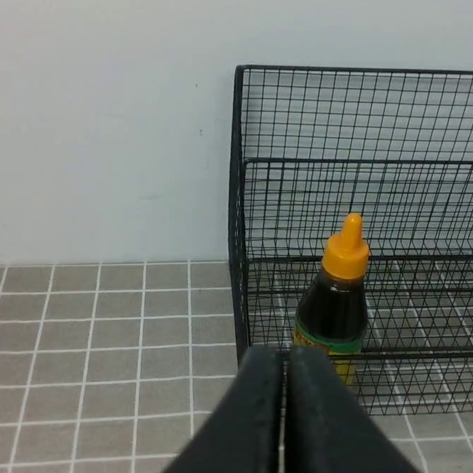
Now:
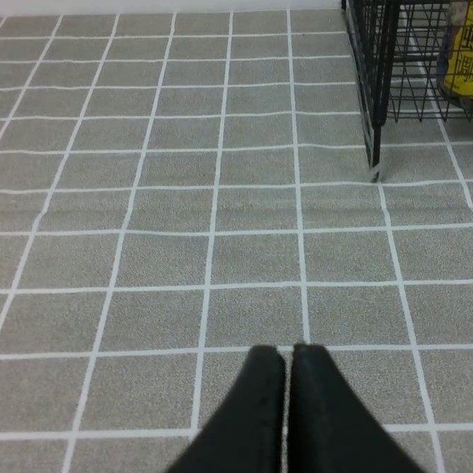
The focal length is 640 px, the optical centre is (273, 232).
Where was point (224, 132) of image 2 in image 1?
[139, 398]
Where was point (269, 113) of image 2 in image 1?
[173, 377]
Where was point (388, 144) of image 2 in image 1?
hidden
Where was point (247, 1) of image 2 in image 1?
[157, 255]
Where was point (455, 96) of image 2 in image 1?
hidden
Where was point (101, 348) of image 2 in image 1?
out of view
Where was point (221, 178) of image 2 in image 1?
[137, 448]
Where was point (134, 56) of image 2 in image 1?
[68, 314]
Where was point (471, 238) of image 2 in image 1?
out of view
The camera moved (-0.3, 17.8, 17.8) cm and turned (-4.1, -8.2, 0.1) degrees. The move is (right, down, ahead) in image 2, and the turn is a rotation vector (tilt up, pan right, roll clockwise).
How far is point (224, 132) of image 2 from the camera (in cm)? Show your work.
In image 1: (139, 398)
Lens distortion: small
Without the rotation = (139, 398) rotated by (4.1, 8.2, -0.1) degrees = (234, 347)
Shift in y = 347 - 132 = 215 px
Pixels from centre = 347 - 232 = 115 px
Depth = (focal length · move down - pixels from centre · move ahead) / shift = (640 · 17.8 - 115 · 17.8) / 215 = (11392 - 2047) / 215 = 9345 / 215 = 43.5 cm
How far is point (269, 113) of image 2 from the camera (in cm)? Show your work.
In image 1: (173, 377)
Lens distortion: small
Without the rotation = (173, 377) rotated by (4.1, 8.2, -0.1) degrees = (266, 328)
Shift in y = 328 - 113 = 215 px
Pixels from centre = 328 - 232 = 96 px
Depth = (focal length · move down - pixels from centre · move ahead) / shift = (640 · 17.8 - 96 · 17.8) / 215 = (11392 - 1708.8) / 215 = 9683.2 / 215 = 45.0 cm
